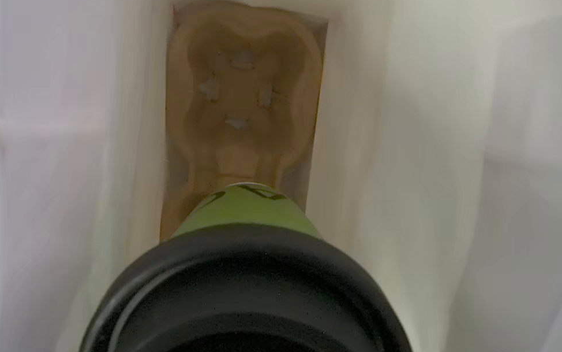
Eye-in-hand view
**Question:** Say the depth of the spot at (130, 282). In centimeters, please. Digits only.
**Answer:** 8.5

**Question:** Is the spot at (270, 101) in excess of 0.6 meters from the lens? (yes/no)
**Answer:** no

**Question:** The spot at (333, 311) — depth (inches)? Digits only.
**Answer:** 3.4

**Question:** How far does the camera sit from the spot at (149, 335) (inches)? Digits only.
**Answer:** 3.0

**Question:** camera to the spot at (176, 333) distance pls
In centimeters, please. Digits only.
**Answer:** 7.5

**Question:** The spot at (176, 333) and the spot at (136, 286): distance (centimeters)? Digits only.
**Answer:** 1.7

